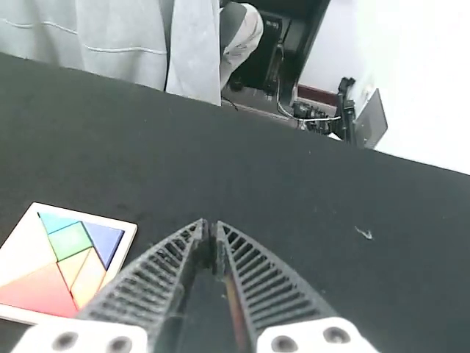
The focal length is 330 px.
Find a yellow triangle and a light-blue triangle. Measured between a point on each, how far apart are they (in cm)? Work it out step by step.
Yellow triangle: at (70, 266), depth ≈ 33.7 cm
Light-blue triangle: at (53, 222), depth ≈ 36.5 cm
Gap across the image ≈ 5.2 cm
Depth gap = 36.5 − 33.7 = 2.8 cm
Total distance = √(gap across the image² + depth gap²) = √(5.2² + 2.8²) = 5.9 cm
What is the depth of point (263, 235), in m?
0.394
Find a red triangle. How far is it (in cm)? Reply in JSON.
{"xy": [41, 292], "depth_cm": 31.7}
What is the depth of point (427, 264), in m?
0.403
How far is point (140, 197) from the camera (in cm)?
40.3
